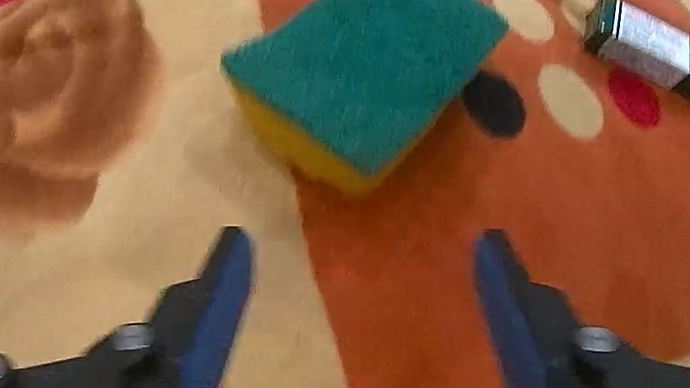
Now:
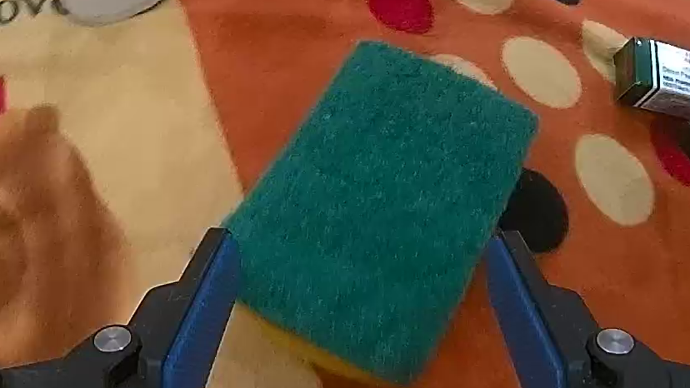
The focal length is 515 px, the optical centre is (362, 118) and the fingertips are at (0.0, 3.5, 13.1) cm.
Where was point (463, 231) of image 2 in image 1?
[435, 81]
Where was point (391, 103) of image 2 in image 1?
out of view
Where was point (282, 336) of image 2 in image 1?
[276, 125]
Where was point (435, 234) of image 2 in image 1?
[412, 76]
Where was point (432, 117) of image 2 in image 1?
[426, 0]
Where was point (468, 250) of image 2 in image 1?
[437, 95]
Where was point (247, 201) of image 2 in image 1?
[269, 34]
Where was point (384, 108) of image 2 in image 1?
out of view
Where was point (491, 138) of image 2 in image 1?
[468, 26]
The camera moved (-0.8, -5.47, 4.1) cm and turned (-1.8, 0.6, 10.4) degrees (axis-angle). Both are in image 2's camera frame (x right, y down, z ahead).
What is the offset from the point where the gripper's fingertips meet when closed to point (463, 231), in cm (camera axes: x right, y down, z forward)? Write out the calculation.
Match in image 1: (435, 81)
Lens distortion: small
Without the rotation = (435, 81) rotated by (1.8, -0.6, -10.4) degrees = (420, 53)
Disparity in y = 53 - 231 = -178 px
Pixels from centre = 53 - 118 = -65 px
Depth = (focal length * move down - pixels from centre * move ahead) / disparity = (515 * (-5.47) - (-65) * 4.1) / (-178) = (-2817.05 - (-266.5)) / (-178) = -2550.55 / (-178) = 14.3 cm
Right of the camera = (x - centre x) * depth / focal length = (463 - 362) * 14.3 / 515 = 2.8 cm
Down from the camera = (y - centre y) * depth / focal length = (231 - 118) * 14.3 / 515 = 3.1 cm
From the fingertips = (right, down, depth) - fingertips = (2.8, 3.1, 14.3) - (0.0, 3.5, 13.1) = (2.8, -0.4, 1.2) cm
Would the fingertips close on that exact spot? maybe
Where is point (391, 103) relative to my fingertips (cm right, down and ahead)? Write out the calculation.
Match in image 1: out of view, so can't triangulate
Estimated depth ~ 15.8 cm
Right of the camera = (x - centre x) * depth / focal length = (391 - 362) * 15.8 / 515 = 0.9 cm
Down from the camera = (y - centre y) * depth / focal length = (103 - 118) * 15.8 / 515 = -0.5 cm
From the fingertips = (right, down, depth) - fingertips = (0.9, -0.5, 15.8) - (0.0, 3.5, 13.1) = (0.9, -4.0, 2.7) cm
Would the fingertips close on that exact spot? no
